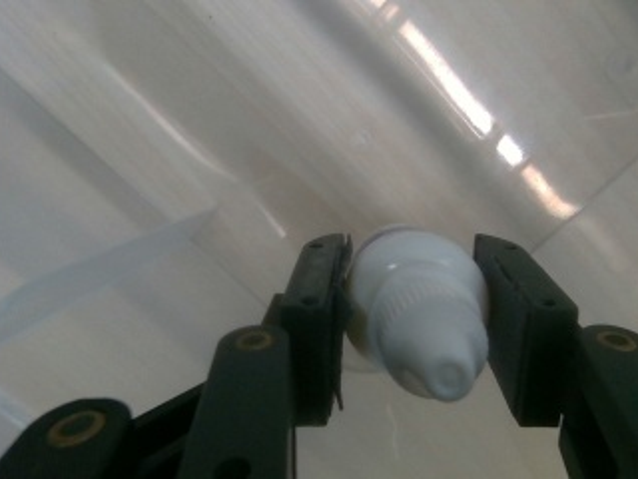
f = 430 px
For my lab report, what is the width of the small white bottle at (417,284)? 25 millimetres
